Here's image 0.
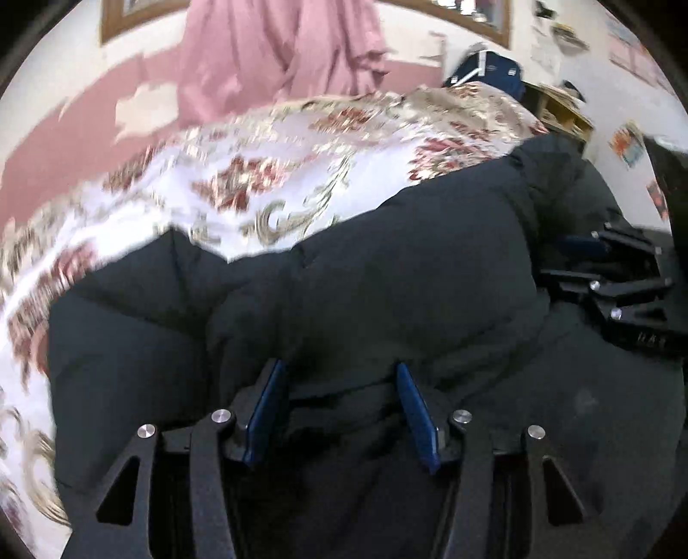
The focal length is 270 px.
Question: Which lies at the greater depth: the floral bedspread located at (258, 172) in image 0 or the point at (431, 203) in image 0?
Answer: It's the floral bedspread located at (258, 172) in image 0.

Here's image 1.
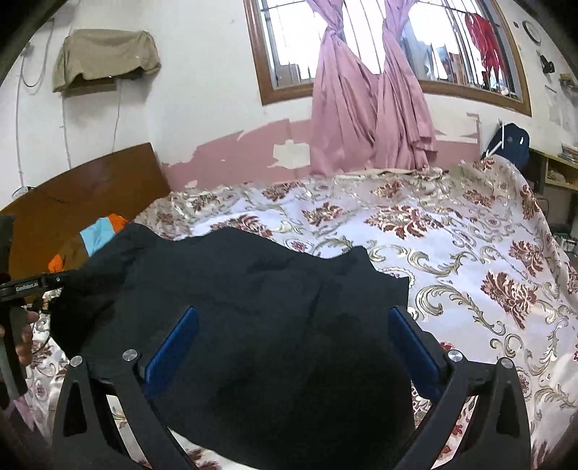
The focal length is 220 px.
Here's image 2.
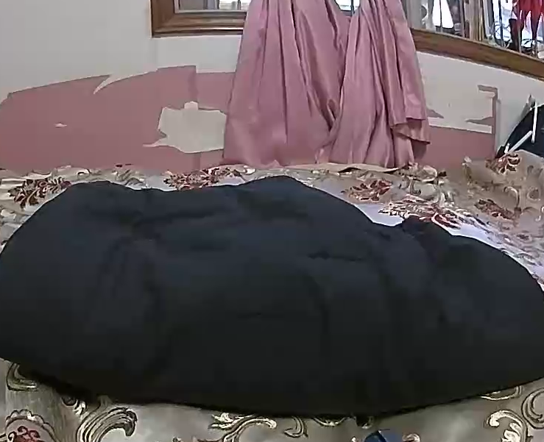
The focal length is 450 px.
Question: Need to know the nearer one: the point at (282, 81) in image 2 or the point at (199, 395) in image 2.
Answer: That's the point at (199, 395) in image 2.

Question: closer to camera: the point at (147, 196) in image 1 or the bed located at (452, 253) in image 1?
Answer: Pretty sure it's the bed located at (452, 253) in image 1.

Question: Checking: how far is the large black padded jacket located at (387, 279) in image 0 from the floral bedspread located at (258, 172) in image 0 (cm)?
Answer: Estimated: 29.6 centimetres.

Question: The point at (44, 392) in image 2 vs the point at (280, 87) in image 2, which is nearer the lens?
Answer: Closer: the point at (44, 392) in image 2

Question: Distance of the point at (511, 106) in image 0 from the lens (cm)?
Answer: Depth: 55.1 centimetres.

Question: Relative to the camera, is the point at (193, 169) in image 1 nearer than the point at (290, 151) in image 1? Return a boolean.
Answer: False

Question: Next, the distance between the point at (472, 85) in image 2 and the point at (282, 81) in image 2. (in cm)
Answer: About 70.6 centimetres, straight-line.

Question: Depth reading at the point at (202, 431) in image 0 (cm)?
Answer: 6.5 centimetres.

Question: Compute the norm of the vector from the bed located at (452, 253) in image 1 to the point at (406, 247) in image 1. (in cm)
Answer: Just about 10.8 centimetres.

